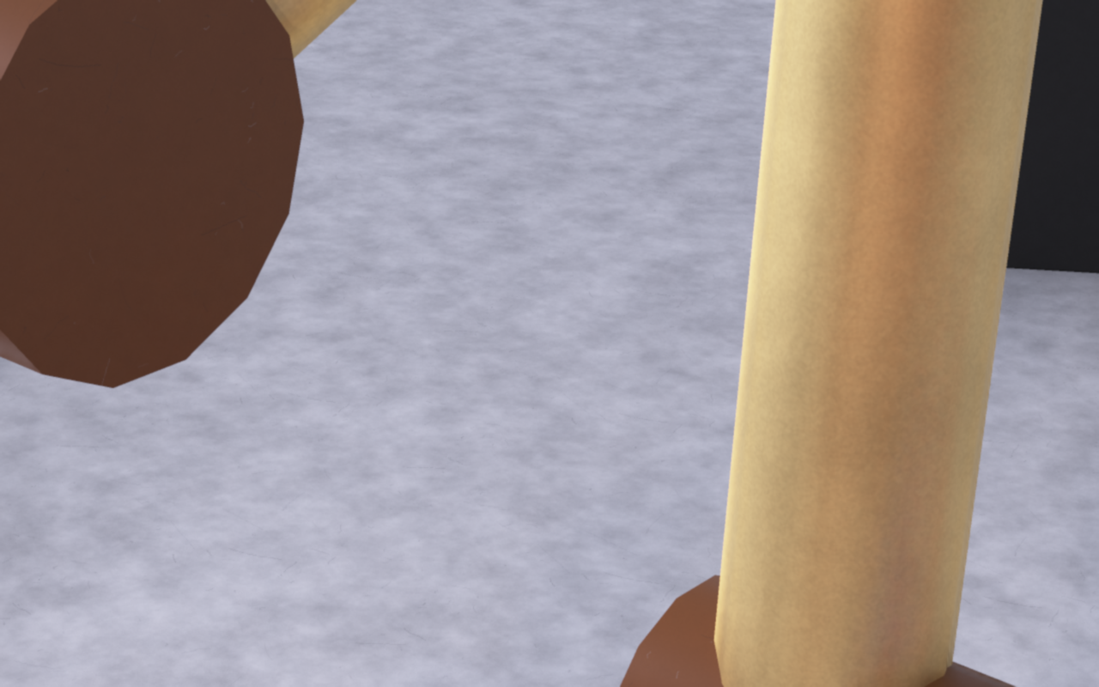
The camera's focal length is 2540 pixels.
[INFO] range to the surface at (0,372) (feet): 10.2
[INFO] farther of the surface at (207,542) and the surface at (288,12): surface at (207,542)
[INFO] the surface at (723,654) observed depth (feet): 1.6
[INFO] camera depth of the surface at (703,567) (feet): 8.9
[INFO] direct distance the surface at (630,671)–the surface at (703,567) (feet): 7.3
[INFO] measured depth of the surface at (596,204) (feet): 12.2
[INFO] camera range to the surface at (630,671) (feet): 1.6
